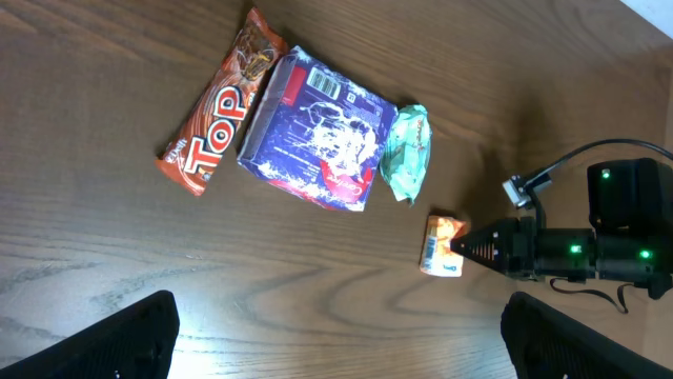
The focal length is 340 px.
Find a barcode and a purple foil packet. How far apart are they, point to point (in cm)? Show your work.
Barcode: pixel (321, 82), depth ≈ 31.7 cm
Purple foil packet: pixel (317, 137), depth ≈ 31.8 cm
Gap across the image ≈ 5.1 cm
Depth gap = 31.8 - 31.7 = 0.1 cm
Total distance = sqrt(gap across the image^2 + depth gap^2) = sqrt(5.1^2 + 0.1^2) = 5.1 cm
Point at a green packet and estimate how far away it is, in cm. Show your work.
Location: (405, 158)
Opposite edges: (394, 192), (423, 106)
Size in pixels = sqrt((423 - 394)^2 + (192 - 106)^2) = 91 px
Physical size ≈ 10.5 cm
Depth = focal length * physical size / size in pixels = 340 * 10.5 / 91 = 39.2 cm
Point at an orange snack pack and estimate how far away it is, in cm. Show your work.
Location: (187, 162)
Opposite edges: (176, 182), (271, 30)
Size in pixels = sqrt((271 - 176)^2 + (182 - 30)^2) = 179 px
Physical size ≈ 17.1 cm
Depth = focal length * physical size / size in pixels = 340 * 17.1 / 179 = 32.5 cm
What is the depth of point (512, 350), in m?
0.090
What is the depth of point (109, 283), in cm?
29.9
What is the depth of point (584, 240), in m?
0.361
